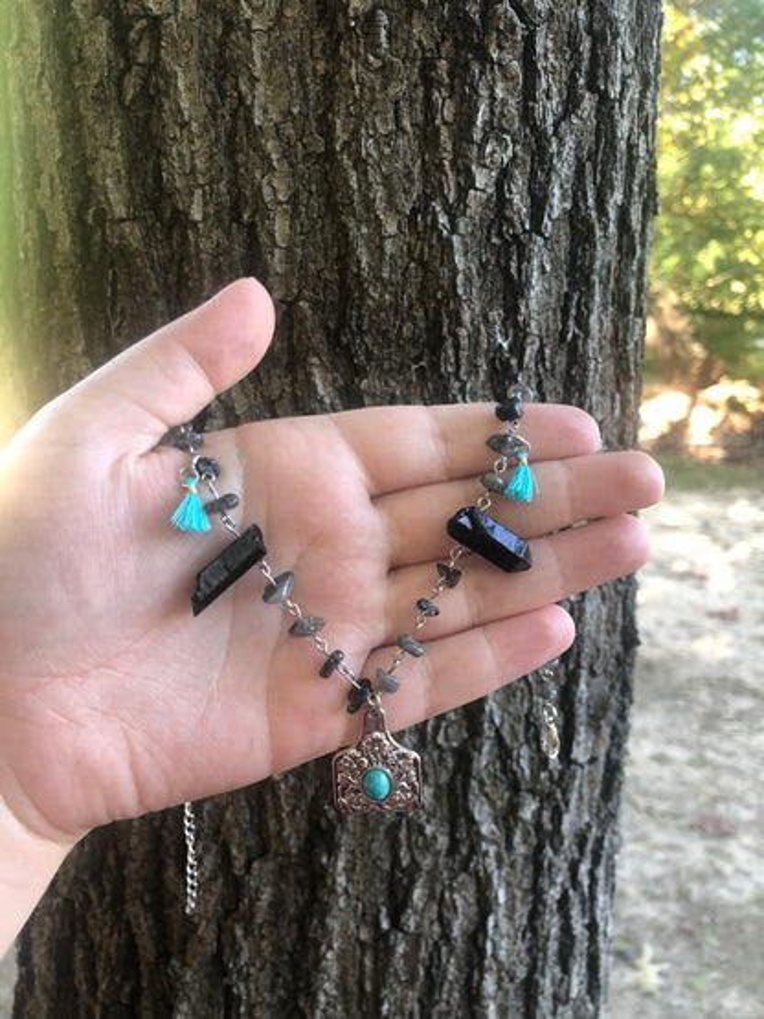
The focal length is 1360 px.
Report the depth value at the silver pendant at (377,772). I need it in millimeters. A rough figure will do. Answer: 377
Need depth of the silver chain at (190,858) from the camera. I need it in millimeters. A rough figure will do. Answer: 401
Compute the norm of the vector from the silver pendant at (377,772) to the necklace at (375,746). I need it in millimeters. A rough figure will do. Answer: 7
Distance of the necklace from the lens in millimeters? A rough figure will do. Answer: 379
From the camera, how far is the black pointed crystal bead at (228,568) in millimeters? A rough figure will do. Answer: 357
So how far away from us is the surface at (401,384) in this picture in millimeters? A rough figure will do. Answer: 382
